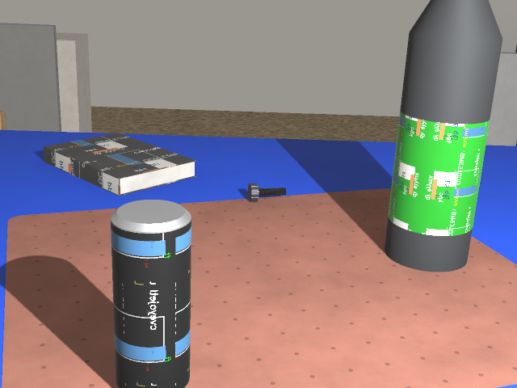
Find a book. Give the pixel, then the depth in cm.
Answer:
(119, 163), 91.5 cm

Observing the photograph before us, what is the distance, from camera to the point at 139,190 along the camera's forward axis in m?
0.885

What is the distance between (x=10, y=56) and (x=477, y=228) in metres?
2.558

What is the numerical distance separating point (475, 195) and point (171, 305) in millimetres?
368

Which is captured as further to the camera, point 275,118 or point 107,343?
point 275,118

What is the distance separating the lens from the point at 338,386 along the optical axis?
0.495 m

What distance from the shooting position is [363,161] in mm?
1062

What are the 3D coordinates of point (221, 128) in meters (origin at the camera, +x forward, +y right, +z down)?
(4.732, -0.259, -0.464)

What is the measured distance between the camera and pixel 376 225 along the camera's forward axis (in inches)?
31.66

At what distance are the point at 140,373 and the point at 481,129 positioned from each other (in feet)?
1.300

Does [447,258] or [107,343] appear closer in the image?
[107,343]

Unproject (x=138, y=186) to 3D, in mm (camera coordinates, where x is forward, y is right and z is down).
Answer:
(885, -158, -10)

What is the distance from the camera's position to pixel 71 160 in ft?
3.050

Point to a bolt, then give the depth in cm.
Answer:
(258,192), 85.0 cm

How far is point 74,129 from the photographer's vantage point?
374.8cm

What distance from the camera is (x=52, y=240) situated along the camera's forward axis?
72.2cm

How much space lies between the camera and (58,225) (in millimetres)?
763

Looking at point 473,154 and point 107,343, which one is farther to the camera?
point 473,154

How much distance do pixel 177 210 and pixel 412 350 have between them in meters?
0.235
